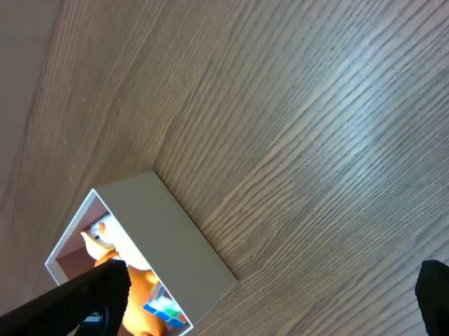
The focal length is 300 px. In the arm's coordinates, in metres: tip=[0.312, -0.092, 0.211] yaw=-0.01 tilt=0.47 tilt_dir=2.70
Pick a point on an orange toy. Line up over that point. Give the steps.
Orange toy: pixel (141, 322)
Going straight down, the gripper lands at: (367, 154)
Offset right in the image ≈ -0.267 m
Offset up in the image ≈ -0.247 m
Image right, in the arm's axes = (cos(yaw), sin(yaw)) = (cos(-0.01), sin(-0.01)) = (1.000, -0.010)
Image up, in the arm's axes = (-sin(yaw), cos(yaw)) = (0.010, 1.000)
Move = offset right * image right + offset up * image up = -0.267 * (1.000, -0.010) + (-0.247) * (0.010, 1.000) = (-0.269, -0.244) m
Goal = tip + move = (0.312, -0.092) + (-0.269, -0.244) = (0.043, -0.336) m
Distance to move = sqrt((-0.269)^2 + (-0.244)^2) = 0.363 m
Lined up before the move (within 0.02 m)? 0.363 >= 0.02, so no
